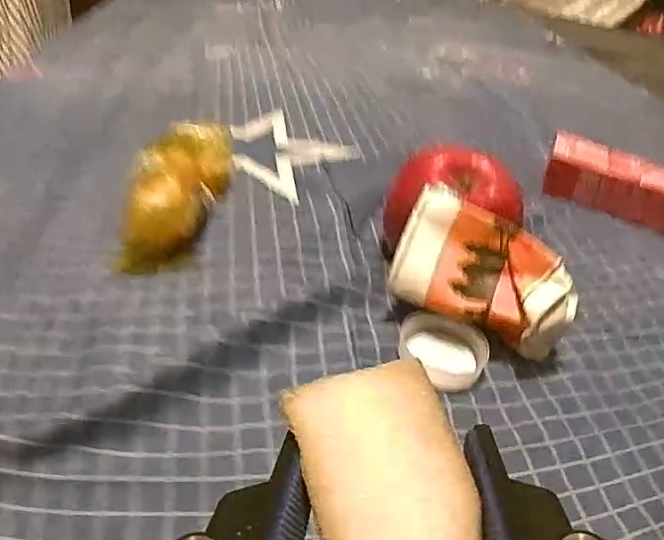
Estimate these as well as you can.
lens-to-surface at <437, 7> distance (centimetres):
97.2
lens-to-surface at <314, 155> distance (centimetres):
39.4
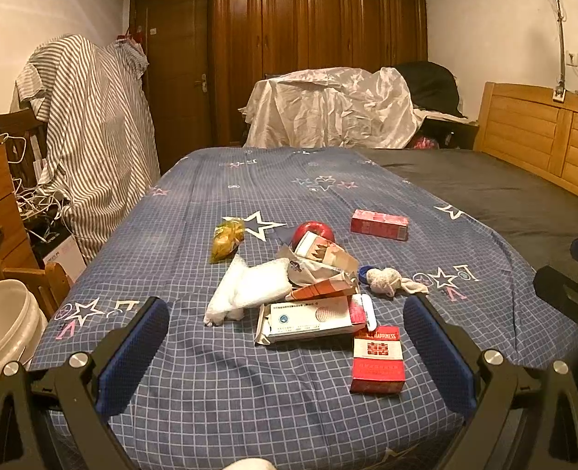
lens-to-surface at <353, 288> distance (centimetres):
34.6
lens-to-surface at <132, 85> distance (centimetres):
171.3
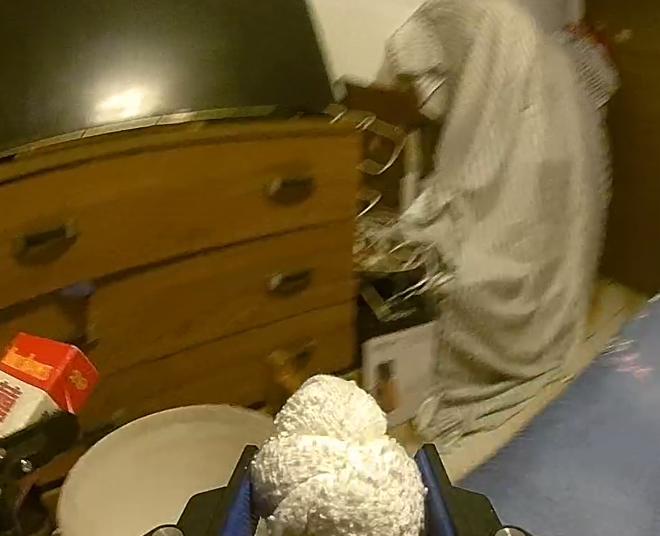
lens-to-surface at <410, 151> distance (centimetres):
132.3
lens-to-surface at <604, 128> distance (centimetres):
179.1
